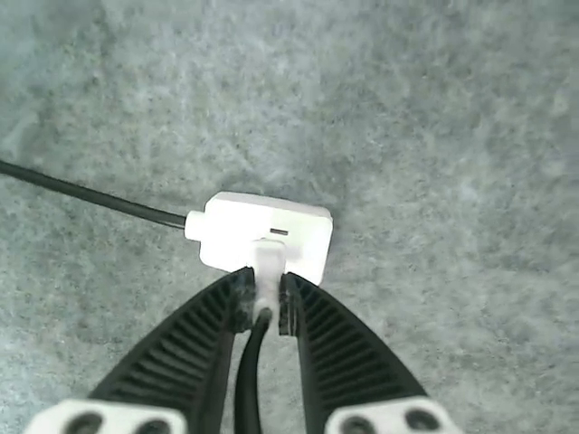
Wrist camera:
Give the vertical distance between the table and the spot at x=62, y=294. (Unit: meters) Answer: 0.000 metres
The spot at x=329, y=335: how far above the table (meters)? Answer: 0.075 metres
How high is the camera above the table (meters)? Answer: 0.160 metres
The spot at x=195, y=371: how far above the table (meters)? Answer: 0.091 metres
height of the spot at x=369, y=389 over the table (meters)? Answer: 0.092 metres
